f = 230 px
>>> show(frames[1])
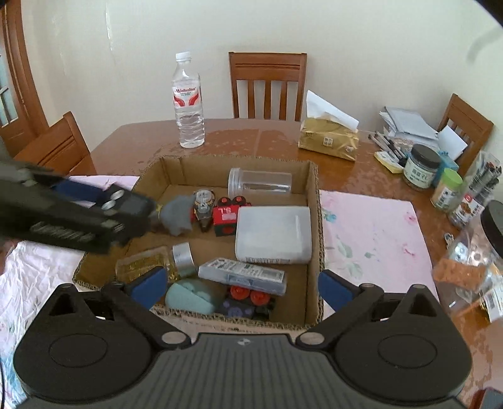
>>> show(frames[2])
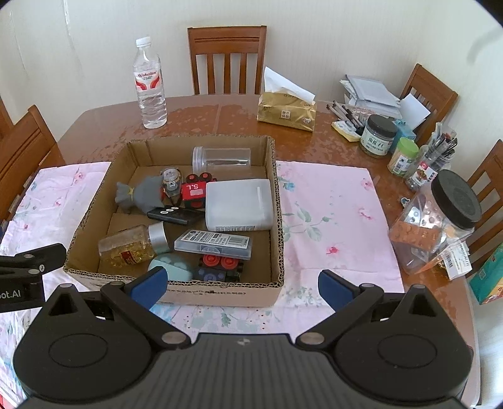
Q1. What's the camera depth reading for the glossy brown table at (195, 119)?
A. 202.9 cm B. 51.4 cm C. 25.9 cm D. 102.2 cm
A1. B

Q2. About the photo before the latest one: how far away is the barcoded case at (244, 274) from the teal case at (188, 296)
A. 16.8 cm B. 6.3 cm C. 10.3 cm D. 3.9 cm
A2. B

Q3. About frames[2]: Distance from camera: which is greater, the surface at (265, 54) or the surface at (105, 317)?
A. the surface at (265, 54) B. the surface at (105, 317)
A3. A

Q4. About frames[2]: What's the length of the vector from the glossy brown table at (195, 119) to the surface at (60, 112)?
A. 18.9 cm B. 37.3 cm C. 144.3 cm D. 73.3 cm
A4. C

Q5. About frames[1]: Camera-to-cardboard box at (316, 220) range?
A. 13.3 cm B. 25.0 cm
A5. B

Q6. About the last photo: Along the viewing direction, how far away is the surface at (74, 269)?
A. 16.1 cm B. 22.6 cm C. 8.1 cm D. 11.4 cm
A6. B

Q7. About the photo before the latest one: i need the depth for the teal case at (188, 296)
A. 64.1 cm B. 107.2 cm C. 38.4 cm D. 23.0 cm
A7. D

